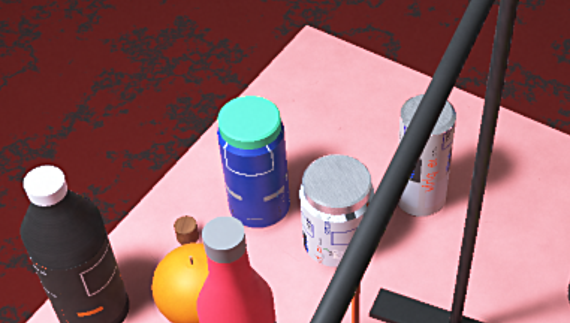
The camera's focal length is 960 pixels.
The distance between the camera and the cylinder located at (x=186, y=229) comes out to 0.956 m.
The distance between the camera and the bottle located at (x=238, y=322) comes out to 0.738 m.
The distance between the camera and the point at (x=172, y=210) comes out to 1.000 m.
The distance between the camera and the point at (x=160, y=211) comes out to 1.000 m.
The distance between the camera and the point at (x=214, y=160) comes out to 1.041 m.
